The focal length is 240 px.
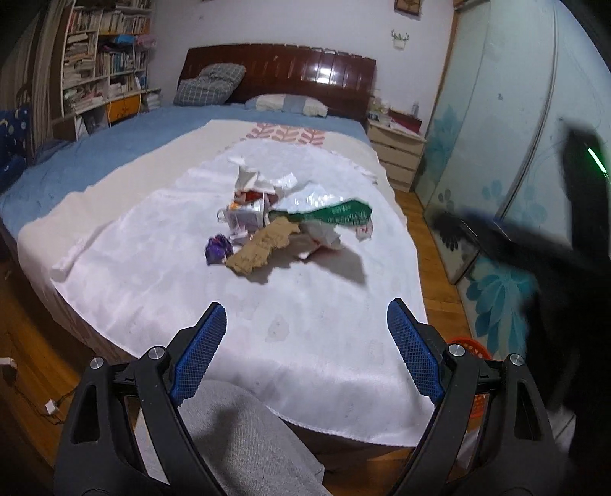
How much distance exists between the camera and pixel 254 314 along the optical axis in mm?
239

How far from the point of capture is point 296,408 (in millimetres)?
187

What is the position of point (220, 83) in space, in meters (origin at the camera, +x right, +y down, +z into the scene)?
(-0.731, -1.390, 1.559)

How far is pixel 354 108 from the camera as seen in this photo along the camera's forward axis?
1.76 m

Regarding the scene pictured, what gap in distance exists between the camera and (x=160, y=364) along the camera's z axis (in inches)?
2.53

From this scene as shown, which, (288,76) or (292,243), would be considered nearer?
(292,243)

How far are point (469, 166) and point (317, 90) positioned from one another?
4.536 feet

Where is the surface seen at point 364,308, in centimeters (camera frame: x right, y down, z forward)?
(7.6, 7.9, 29.2)

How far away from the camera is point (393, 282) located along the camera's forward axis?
1.163 ft

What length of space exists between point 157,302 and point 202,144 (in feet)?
2.58

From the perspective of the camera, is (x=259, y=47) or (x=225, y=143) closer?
(x=225, y=143)

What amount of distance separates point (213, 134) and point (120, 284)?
0.90m

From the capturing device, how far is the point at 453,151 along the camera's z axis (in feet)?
4.40

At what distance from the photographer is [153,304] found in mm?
220

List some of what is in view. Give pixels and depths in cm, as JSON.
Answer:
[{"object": "bed", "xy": [115, 160], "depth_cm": 65.0}, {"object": "red basket", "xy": [474, 345], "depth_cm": 56.6}, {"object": "small purple wrapper", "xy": [219, 248], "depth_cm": 30.7}, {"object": "white cloth", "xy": [325, 343], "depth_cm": 23.1}, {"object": "brown paper", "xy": [264, 250], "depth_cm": 28.9}]

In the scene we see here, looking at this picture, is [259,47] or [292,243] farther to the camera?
[259,47]

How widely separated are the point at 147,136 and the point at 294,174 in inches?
35.38

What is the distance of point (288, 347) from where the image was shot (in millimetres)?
216
